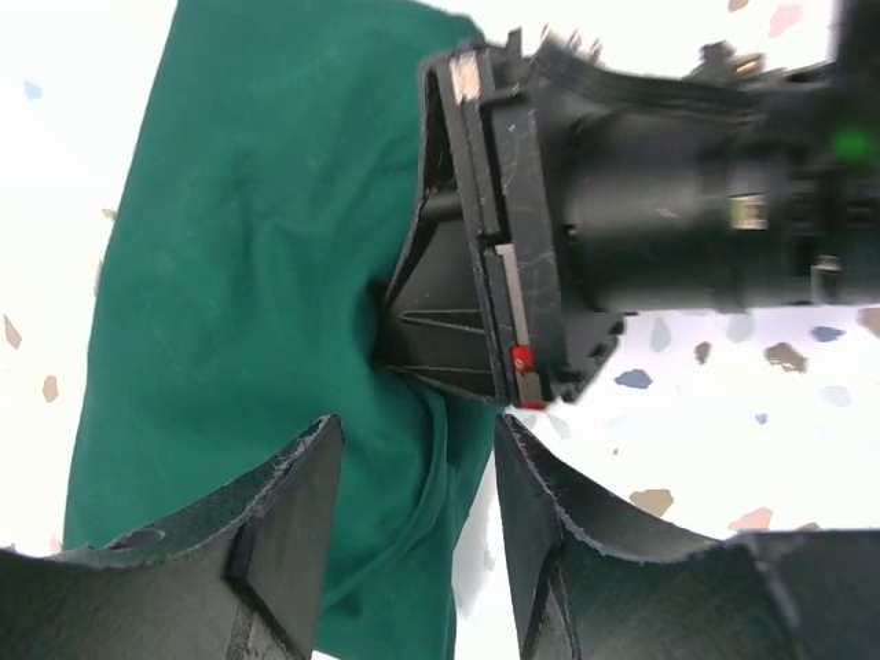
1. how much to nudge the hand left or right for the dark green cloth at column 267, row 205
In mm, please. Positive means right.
-64
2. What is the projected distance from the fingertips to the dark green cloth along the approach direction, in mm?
101
